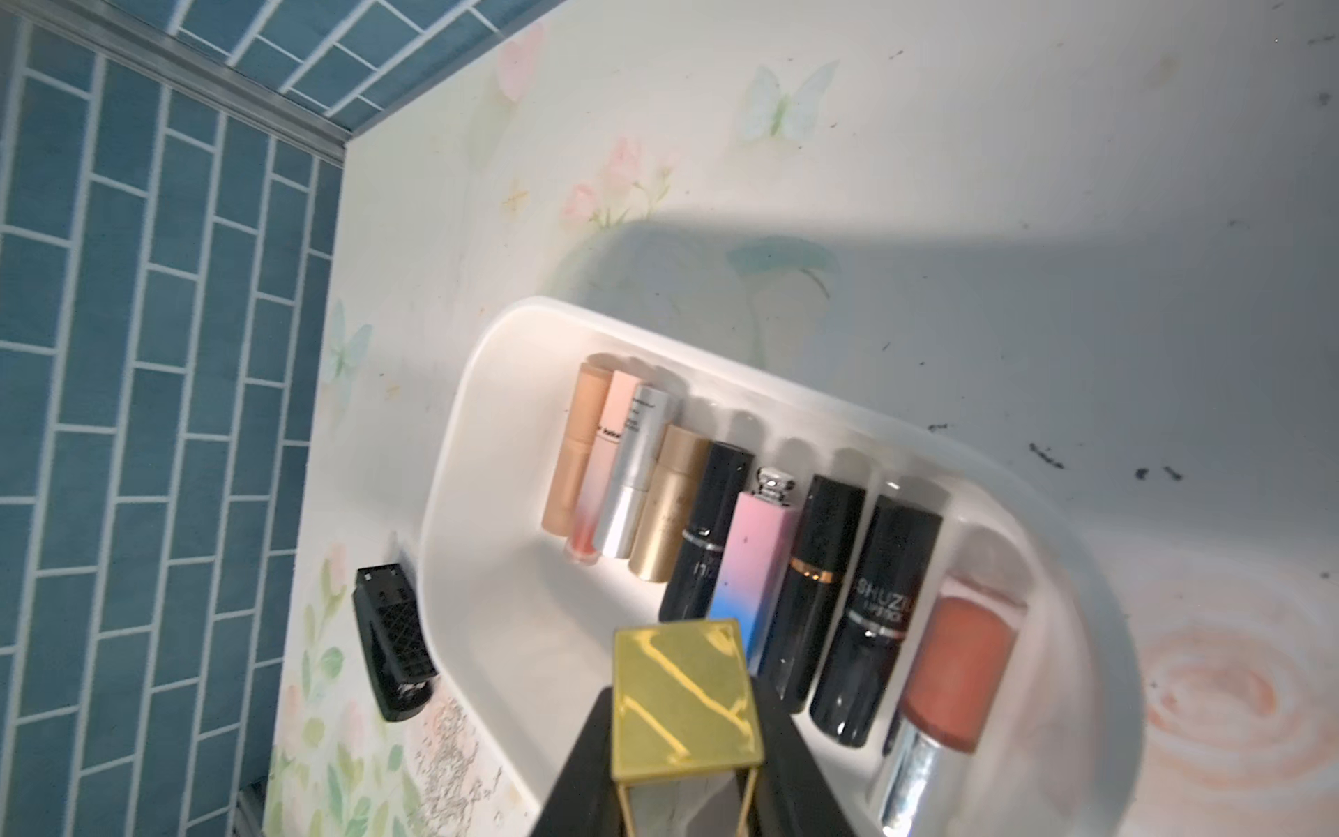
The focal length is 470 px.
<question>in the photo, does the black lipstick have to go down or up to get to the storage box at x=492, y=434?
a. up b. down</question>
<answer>a</answer>
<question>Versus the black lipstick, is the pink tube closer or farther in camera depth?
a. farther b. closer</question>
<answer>a</answer>
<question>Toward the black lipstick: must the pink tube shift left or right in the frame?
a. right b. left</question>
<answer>a</answer>
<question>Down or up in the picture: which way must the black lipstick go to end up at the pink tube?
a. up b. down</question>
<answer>a</answer>
